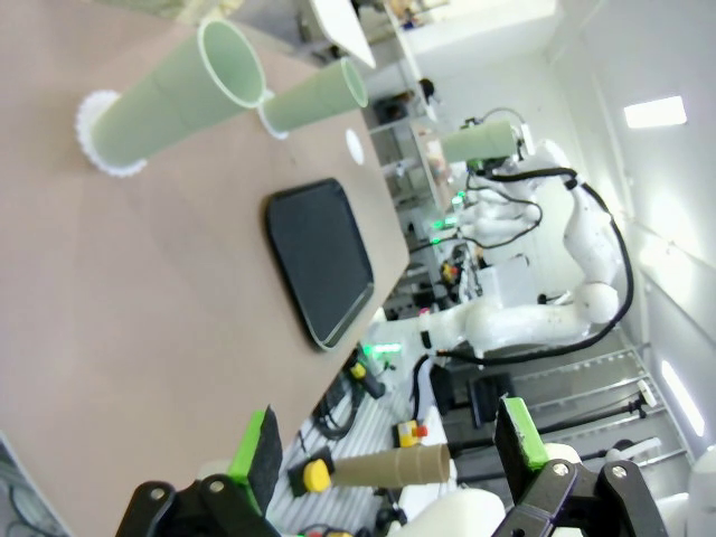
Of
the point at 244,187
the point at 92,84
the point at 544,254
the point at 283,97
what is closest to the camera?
the point at 92,84

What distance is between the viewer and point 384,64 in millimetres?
3713

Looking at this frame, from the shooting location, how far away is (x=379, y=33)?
360.8 cm

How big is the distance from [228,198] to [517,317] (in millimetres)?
808

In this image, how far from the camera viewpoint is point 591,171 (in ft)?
14.365

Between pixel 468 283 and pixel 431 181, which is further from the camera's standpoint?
pixel 468 283

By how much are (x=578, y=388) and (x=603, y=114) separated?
118.55 inches

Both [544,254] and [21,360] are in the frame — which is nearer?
[21,360]

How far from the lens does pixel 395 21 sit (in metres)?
3.124

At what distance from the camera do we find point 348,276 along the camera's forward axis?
805 mm

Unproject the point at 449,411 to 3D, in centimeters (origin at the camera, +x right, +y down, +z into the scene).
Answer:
(86.5, 129.0, 368.8)

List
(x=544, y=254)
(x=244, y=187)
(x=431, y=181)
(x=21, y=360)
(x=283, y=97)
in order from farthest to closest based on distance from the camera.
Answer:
1. (x=544, y=254)
2. (x=431, y=181)
3. (x=283, y=97)
4. (x=244, y=187)
5. (x=21, y=360)

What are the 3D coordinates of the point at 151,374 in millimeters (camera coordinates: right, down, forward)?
(-191, 91, 338)

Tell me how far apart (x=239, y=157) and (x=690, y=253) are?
3697 millimetres

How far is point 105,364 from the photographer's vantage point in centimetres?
29.4

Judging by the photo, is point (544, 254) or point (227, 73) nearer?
point (227, 73)

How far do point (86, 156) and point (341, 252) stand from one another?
1.775ft

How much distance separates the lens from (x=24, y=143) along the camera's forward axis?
0.246 m

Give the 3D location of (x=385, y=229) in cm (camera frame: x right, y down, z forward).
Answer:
(7.5, -12.6, 112.4)

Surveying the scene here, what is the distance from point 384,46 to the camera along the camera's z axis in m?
3.665

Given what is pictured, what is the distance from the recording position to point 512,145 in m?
0.841

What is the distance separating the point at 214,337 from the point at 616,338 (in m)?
5.206

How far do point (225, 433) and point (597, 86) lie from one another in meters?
4.489
